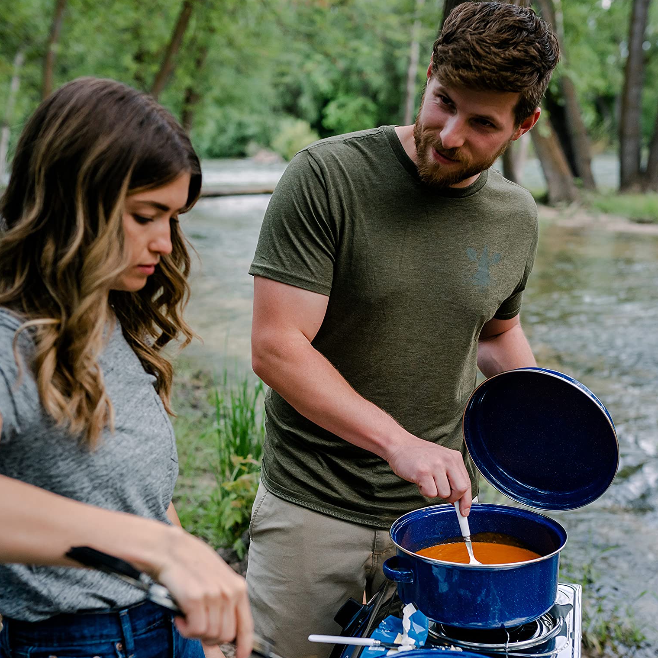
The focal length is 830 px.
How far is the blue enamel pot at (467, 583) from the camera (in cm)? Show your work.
Edges: (382, 565), (559, 565)
True span ≈ 30.7 cm
Span in the image = 559 − 382 = 177 px
Depth = focal length × true span / span in the image = 830 × 30.7 / 177 = 144.0 cm
